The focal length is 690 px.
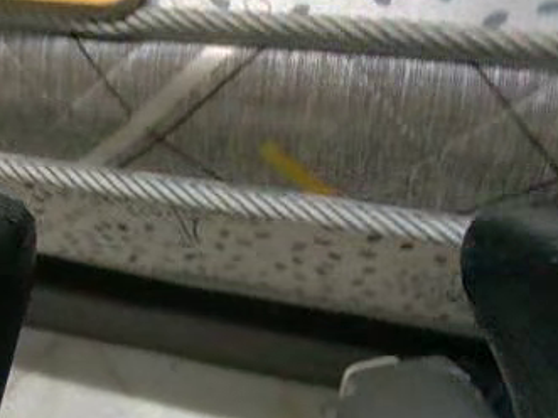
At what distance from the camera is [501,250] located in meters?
0.094

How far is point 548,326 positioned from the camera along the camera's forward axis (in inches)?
3.22

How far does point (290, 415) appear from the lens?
0.566 m

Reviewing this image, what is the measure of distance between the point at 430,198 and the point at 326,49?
65 mm

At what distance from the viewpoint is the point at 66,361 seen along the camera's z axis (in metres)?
0.598

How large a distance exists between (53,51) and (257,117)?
81 millimetres

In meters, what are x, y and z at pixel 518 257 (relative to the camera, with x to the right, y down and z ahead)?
(0.030, 0.006, 0.089)

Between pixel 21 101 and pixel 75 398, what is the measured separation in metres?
0.395

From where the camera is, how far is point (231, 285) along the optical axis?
38.1cm

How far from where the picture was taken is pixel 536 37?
0.213 m

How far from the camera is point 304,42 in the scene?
0.748 feet

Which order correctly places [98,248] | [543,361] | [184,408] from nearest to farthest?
[543,361] → [98,248] → [184,408]

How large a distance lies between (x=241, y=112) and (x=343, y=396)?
136mm

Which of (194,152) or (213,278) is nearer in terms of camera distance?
(194,152)

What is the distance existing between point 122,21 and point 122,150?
5.3 centimetres

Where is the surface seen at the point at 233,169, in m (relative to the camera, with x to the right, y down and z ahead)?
(-0.018, -0.015, 0.264)

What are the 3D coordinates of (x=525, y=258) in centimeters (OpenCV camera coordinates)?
(3.0, 0.6, 8.7)

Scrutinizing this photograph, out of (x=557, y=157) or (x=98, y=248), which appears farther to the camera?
(x=98, y=248)

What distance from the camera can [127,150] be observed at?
0.875 feet

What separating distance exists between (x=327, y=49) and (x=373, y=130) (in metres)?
0.031

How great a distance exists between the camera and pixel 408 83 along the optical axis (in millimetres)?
221

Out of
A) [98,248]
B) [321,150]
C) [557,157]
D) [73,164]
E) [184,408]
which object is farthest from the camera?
[184,408]

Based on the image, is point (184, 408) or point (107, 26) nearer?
point (107, 26)
